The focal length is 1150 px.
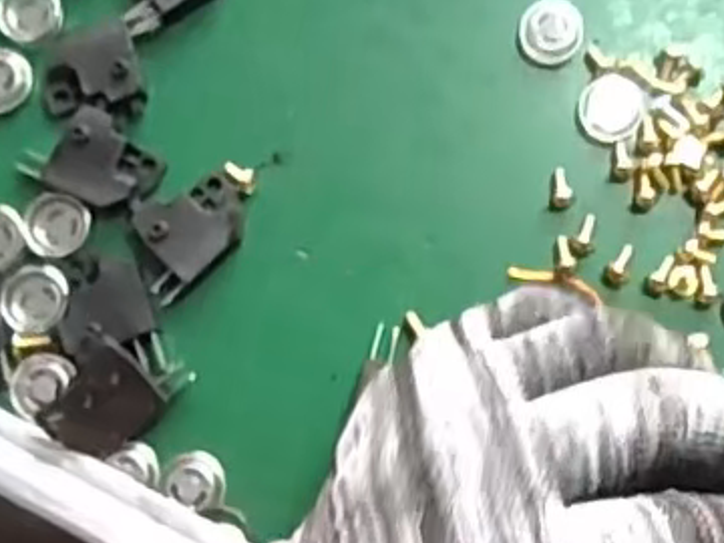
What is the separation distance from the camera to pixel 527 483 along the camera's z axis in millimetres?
221

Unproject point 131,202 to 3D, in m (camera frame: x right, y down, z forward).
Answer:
(-0.063, -0.019, 0.324)

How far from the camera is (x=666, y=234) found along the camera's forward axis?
32.0 centimetres

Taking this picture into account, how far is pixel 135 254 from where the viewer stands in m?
0.32

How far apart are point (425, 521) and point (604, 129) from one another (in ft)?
0.49

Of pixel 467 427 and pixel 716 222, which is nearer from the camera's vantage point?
pixel 467 427

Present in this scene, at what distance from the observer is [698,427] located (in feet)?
0.74

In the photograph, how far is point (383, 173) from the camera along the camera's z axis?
1.084ft

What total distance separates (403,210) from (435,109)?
0.03 metres

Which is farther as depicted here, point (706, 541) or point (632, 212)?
point (632, 212)

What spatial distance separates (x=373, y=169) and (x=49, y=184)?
0.295 ft

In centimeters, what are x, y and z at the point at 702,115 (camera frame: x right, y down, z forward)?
(9.8, -4.5, 32.3)

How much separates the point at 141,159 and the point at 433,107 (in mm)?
84

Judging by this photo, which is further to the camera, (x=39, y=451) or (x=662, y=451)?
(x=39, y=451)

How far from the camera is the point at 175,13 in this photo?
332 millimetres

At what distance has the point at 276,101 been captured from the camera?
33.2cm

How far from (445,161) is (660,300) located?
0.07 meters

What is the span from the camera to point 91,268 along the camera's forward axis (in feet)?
1.05

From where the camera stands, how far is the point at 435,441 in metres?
0.23

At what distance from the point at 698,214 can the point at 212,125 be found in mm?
140

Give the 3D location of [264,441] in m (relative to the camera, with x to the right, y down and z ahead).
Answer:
(-0.026, 0.046, 0.317)
